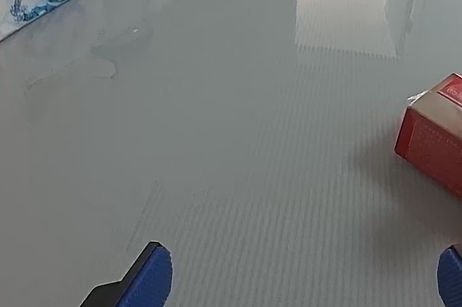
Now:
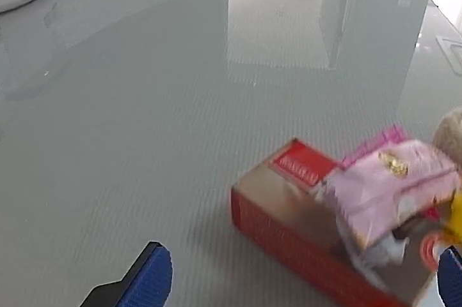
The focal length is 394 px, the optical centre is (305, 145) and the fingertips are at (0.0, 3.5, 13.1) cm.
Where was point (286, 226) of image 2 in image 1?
out of view
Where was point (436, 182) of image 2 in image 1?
out of view
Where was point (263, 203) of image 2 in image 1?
[442, 123]
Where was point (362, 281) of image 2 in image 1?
out of view
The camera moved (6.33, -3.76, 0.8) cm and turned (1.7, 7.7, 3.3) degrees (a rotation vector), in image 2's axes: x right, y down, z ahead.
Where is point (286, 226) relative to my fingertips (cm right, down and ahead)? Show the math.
Match in image 1: out of view, so can't triangulate
Estimated depth ≈ 18.4 cm
Right of the camera = (x − centre x) × depth / focal length = (286 − 305) × 18.4 / 394 = -0.9 cm
Down from the camera = (y − centre y) × depth / focal length = (226 − 145) × 18.4 / 394 = 3.8 cm
From the fingertips = (right, down, depth) − fingertips = (-0.9, 3.8, 18.4) − (0.0, 3.5, 13.1) = (-0.9, 0.3, 5.3) cm
Between the fingers? no
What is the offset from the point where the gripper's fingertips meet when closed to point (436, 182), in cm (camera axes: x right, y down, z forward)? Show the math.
Match in image 1: out of view, so can't triangulate
Estimated depth ≈ 16.1 cm
Right of the camera ≈ 5.6 cm
Down from the camera ≈ 1.6 cm
From the fingertips = (right, down, depth) − fingertips = (5.6, 1.6, 16.1) − (0.0, 3.5, 13.1) = (5.6, -1.9, 3.0) cm
Between the fingers? no
